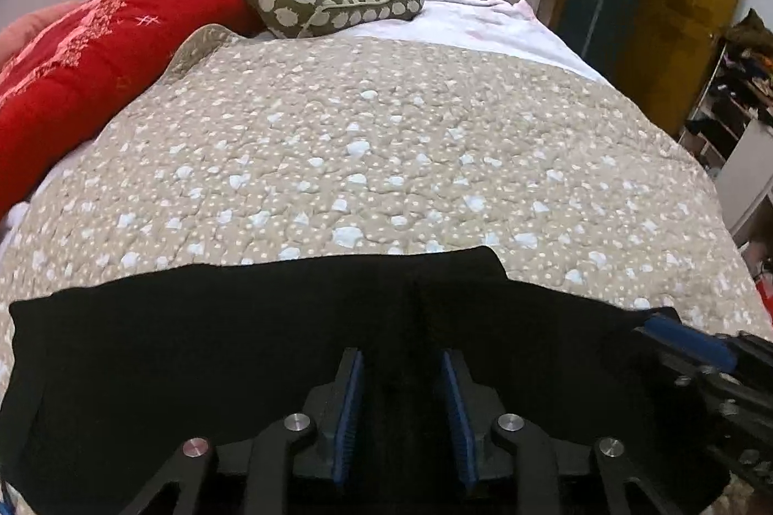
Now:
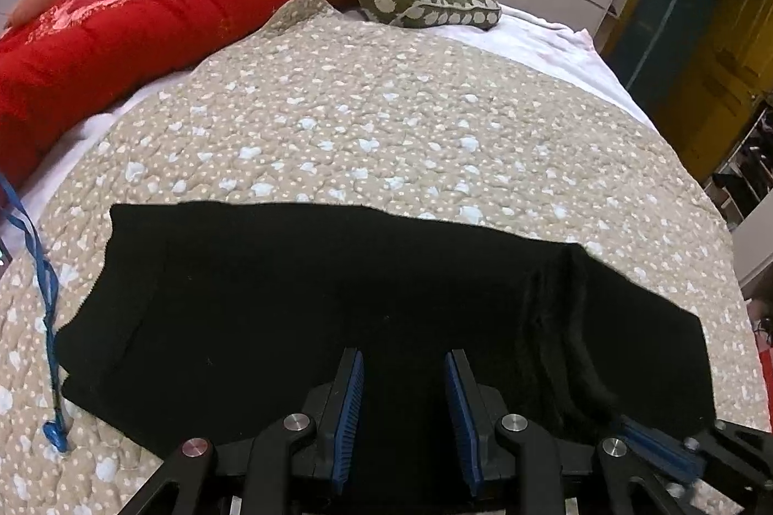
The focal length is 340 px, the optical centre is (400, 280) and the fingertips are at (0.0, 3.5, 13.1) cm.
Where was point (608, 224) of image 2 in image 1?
[548, 204]
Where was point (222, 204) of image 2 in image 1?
[94, 284]
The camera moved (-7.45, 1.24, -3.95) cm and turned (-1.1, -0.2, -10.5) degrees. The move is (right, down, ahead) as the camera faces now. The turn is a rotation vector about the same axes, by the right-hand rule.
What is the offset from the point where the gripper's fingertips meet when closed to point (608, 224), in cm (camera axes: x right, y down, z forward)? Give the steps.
Match in image 1: (548, 204)
Lens distortion: too large to triangulate
Depth by eye ≈ 27.4 cm
Right of the camera ≈ 19.6 cm
Down from the camera ≈ -5.3 cm
From the fingertips = (right, down, depth) − fingertips = (19.6, -5.3, 27.4) − (0.0, 3.5, 13.1) = (19.6, -8.8, 14.3) cm
Between the fingers? no
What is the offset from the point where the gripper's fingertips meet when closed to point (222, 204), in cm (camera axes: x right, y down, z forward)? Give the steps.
Match in image 1: (94, 284)
Lens distortion: too large to triangulate
Depth by eye ≈ 16.0 cm
Right of the camera ≈ -9.5 cm
Down from the camera ≈ -4.0 cm
From the fingertips = (right, down, depth) − fingertips = (-9.5, -4.0, 16.0) − (0.0, 3.5, 13.1) = (-9.5, -7.5, 2.9) cm
Between the fingers? no
